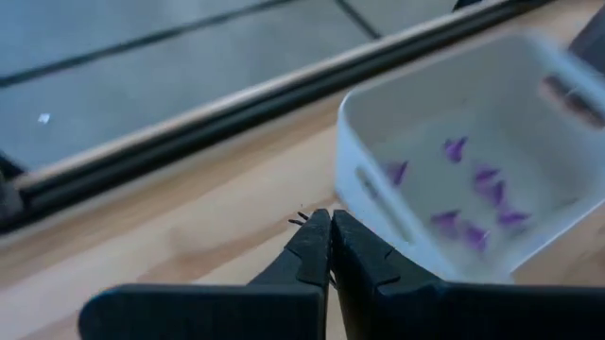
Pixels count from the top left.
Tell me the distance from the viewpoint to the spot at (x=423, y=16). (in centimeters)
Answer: About 182.6 centimeters.
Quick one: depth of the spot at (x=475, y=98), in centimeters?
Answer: About 29.4 centimeters.
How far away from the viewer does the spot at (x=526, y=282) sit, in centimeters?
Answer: About 22.7 centimeters.
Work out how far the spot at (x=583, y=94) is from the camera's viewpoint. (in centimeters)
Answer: About 22.9 centimeters.
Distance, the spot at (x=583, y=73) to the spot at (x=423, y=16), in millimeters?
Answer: About 1890 millimeters.
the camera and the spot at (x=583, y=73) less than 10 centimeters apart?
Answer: No.
